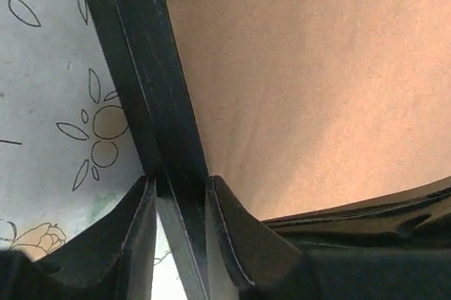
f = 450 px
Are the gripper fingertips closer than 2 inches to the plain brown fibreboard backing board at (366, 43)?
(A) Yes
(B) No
(B) No

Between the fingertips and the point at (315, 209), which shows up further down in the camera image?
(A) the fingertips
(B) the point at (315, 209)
(B) the point at (315, 209)

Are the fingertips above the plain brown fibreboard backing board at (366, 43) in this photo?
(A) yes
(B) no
(B) no

